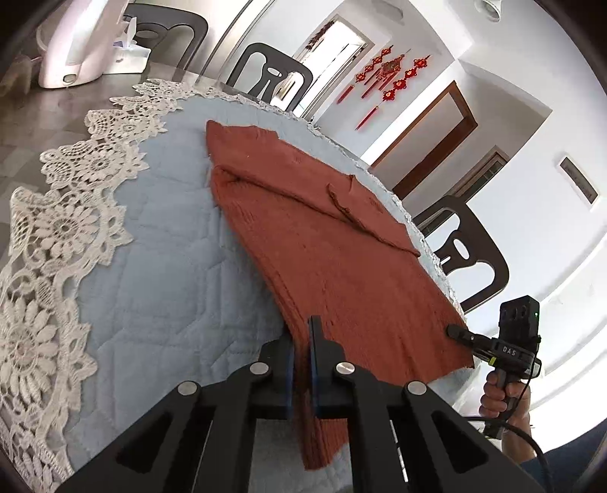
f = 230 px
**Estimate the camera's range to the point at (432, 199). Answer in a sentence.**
The z-distance from the camera to the point at (432, 199) is 271.4 centimeters.

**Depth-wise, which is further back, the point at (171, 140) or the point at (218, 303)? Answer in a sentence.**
Given the point at (171, 140) and the point at (218, 303), the farther one from the lens is the point at (171, 140).

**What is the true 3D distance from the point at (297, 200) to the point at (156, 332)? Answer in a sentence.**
The real-world distance between the point at (297, 200) and the point at (156, 332) is approximately 19.3 centimeters.

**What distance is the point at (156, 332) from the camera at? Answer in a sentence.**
The depth of the point at (156, 332) is 10.1 centimeters.

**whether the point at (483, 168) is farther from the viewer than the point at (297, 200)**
yes

